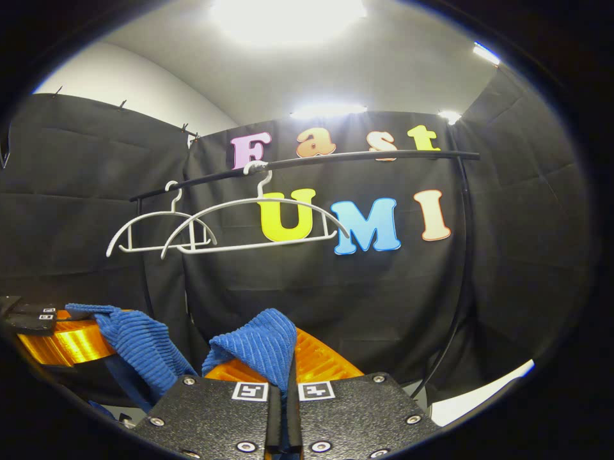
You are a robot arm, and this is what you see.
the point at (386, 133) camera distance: 106.0 centimeters.
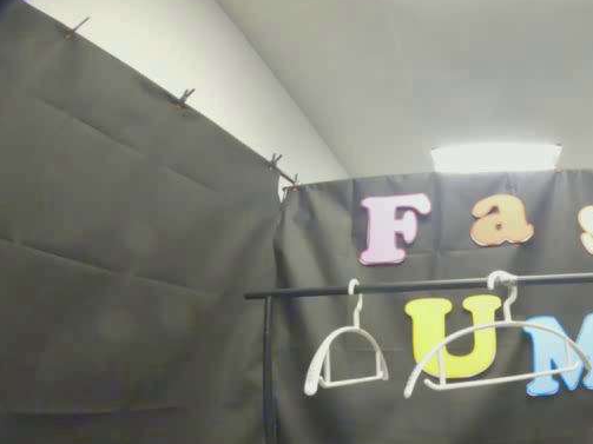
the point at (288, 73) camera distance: 289.3 centimeters.
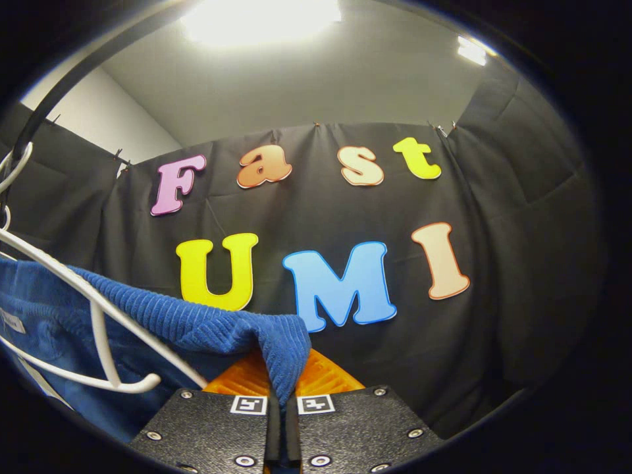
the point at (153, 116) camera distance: 156.3 centimeters.
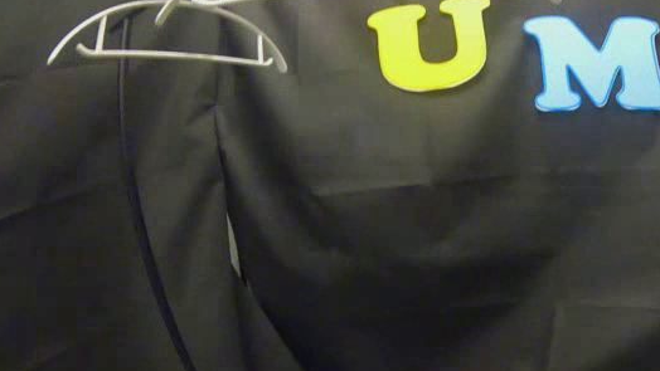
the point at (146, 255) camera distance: 60.7 centimeters.
